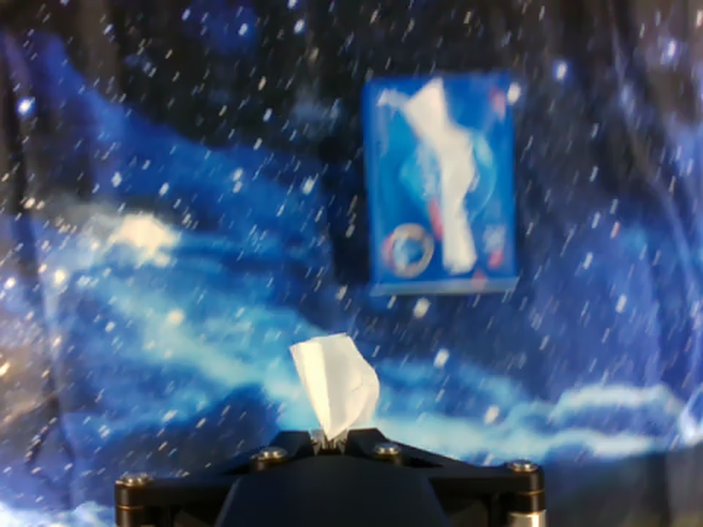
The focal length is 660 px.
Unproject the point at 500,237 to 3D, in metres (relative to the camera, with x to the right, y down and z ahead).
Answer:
(0.095, -0.016, 0.426)

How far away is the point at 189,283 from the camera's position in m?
0.47

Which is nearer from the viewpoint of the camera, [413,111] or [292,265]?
[413,111]

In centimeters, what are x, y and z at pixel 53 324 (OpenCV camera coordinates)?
(-21.2, 4.3, 46.5)

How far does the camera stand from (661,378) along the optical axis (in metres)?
0.47

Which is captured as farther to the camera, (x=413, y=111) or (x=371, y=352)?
(x=371, y=352)

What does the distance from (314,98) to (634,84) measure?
22.6cm

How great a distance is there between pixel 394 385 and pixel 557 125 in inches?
8.54

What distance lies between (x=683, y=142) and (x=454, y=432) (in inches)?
10.22

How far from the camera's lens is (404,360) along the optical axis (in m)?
0.47

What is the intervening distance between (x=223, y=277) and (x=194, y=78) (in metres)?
0.14

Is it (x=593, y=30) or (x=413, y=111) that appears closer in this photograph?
(x=413, y=111)

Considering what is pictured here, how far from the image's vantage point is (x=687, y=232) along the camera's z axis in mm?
474

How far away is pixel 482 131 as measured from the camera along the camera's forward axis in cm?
42.2

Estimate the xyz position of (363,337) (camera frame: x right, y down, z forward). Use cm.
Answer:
(0.9, 5.3, 46.9)

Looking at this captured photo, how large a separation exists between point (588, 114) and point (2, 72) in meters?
0.41

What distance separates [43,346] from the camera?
46.5cm

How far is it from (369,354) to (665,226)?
227 millimetres

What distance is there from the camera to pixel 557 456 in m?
0.47

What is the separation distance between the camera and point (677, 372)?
47.2cm

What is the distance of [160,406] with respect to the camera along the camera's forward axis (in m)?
0.47
